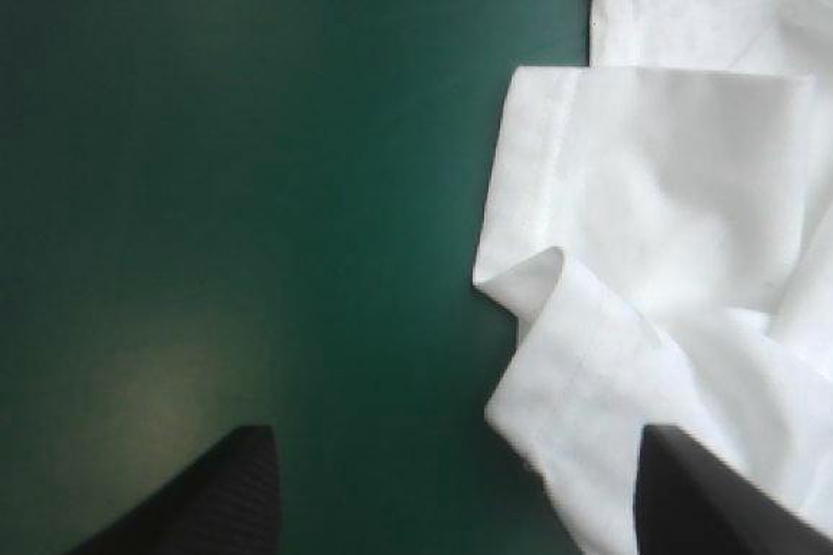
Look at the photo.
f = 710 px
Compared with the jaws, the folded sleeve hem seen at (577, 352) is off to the right.
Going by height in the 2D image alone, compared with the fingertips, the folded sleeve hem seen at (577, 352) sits higher.
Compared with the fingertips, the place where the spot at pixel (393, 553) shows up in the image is lower.
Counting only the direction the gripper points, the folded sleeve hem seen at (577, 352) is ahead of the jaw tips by 0.081 m.
